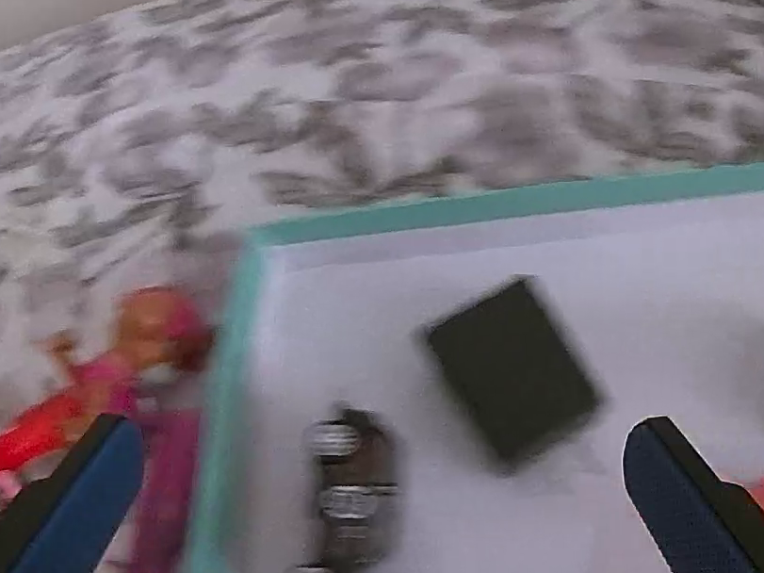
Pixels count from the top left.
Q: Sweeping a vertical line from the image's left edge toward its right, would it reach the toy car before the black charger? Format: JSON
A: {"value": "yes"}
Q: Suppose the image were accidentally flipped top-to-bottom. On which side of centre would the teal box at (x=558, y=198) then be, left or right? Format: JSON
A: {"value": "right"}
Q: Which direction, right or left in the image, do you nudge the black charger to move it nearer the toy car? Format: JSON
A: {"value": "left"}
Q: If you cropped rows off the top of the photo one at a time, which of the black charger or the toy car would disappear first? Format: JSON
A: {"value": "the black charger"}
